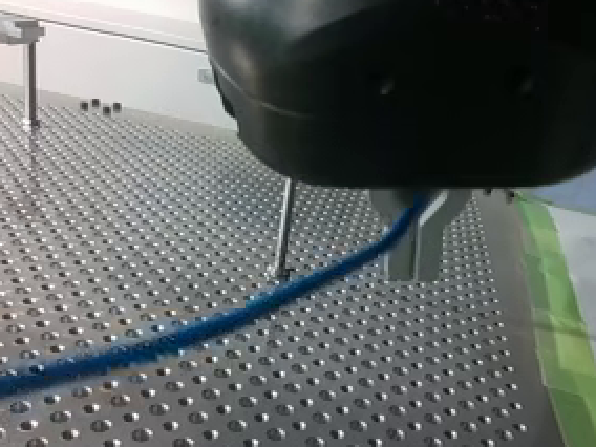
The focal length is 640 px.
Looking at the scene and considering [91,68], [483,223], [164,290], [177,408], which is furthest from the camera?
[91,68]

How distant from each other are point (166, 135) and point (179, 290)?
1.288ft

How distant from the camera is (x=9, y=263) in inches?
17.69

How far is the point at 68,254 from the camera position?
47.3cm

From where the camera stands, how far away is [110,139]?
0.75 m

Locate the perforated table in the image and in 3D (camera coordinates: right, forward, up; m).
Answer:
(68, 215), at (-0.183, 0.536, 0.006)

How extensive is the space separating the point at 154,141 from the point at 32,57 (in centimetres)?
15.1

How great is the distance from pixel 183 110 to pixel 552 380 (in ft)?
3.58

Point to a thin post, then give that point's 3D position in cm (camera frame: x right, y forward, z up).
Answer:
(284,229), at (-1.0, 47.3, -0.5)

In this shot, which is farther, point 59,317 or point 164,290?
point 164,290

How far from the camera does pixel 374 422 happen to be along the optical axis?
0.34 m

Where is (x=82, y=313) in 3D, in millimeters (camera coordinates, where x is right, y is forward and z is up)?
(-129, 400, -55)

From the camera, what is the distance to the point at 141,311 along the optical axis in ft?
1.35

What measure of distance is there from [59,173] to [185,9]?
40.07 inches

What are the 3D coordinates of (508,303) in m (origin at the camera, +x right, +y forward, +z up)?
(0.168, 0.495, -0.064)

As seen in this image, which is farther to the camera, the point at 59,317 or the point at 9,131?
the point at 9,131

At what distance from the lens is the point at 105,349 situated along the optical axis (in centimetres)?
36.7

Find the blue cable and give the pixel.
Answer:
[215, 320]

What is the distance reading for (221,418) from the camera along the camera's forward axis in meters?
0.32

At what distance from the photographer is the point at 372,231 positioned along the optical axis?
597 millimetres
